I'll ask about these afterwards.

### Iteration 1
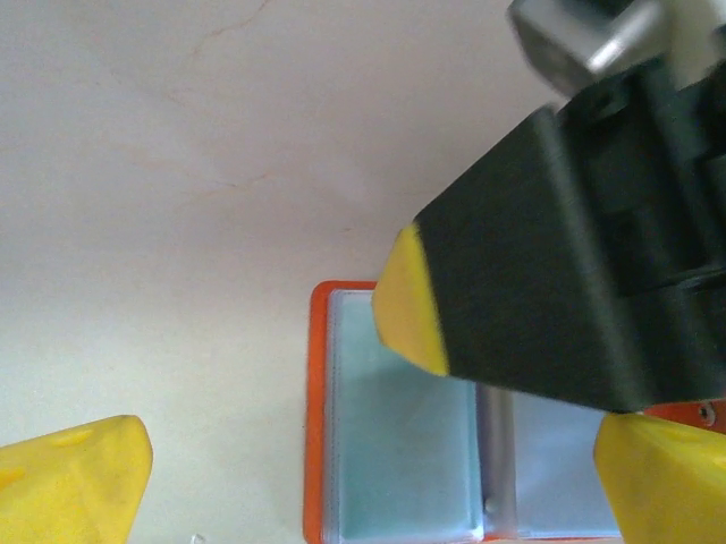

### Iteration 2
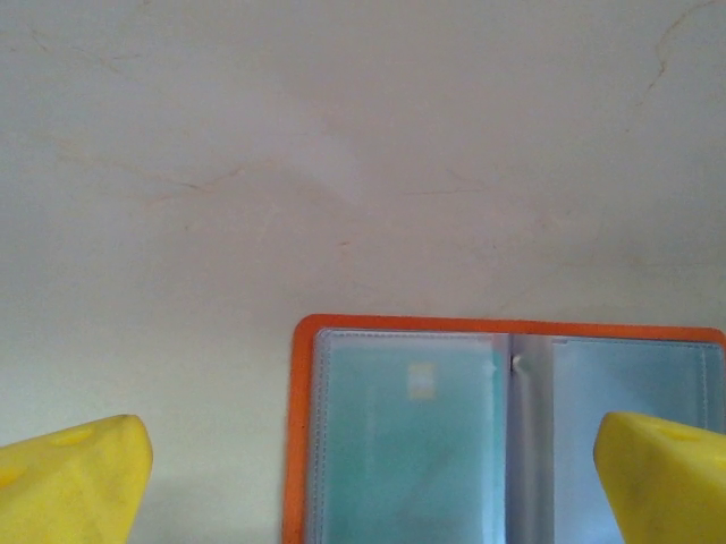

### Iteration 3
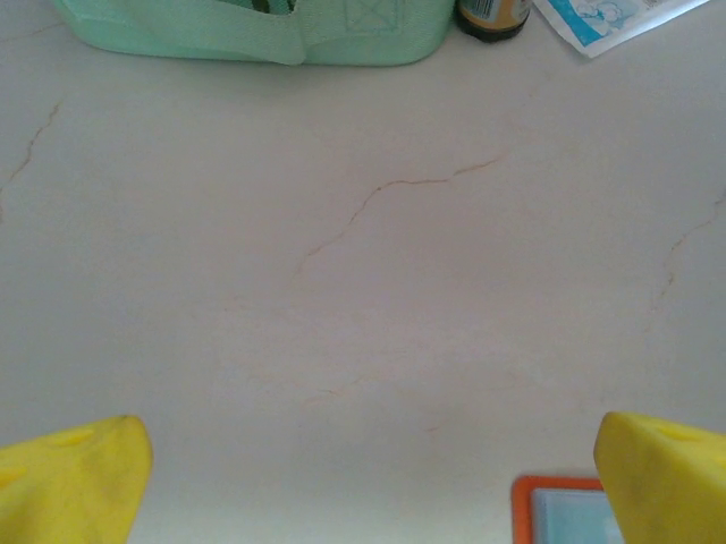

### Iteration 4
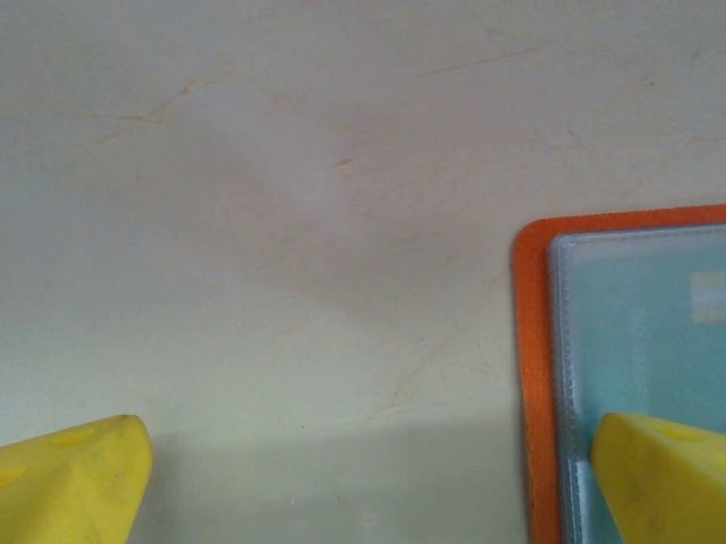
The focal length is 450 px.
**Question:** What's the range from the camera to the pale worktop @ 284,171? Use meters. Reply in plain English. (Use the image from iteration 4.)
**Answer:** Roughly 0.104 m.

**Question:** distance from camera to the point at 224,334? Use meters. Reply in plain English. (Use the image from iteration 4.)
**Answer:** Around 0.106 m.

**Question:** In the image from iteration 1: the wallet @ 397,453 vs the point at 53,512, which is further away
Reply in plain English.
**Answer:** The wallet @ 397,453, by depth.

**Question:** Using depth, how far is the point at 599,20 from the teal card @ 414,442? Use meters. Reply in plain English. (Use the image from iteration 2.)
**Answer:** Straight line: 0.171 m.

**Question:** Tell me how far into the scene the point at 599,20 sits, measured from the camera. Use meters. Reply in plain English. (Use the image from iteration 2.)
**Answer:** Approximately 0.170 m.

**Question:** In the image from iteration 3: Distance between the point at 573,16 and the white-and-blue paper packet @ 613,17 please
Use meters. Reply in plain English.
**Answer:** approx 0.024 m

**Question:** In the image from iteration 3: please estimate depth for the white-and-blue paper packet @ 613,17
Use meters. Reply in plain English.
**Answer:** Estimated at 0.267 m.

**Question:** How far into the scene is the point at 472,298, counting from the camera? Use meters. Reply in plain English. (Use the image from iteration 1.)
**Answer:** I'd estimate 0.091 m.

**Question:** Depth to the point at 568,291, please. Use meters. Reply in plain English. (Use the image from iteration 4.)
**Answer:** It's 0.099 m away.

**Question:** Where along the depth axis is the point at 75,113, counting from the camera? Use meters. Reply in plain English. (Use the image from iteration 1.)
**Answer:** About 0.179 m from the camera.

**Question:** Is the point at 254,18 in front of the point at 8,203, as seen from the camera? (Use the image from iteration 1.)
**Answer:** No.

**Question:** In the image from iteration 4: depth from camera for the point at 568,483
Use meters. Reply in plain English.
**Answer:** Its depth is about 0.098 m.

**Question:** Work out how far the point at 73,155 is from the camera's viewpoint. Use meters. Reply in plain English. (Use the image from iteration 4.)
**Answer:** I'd say 0.108 m.

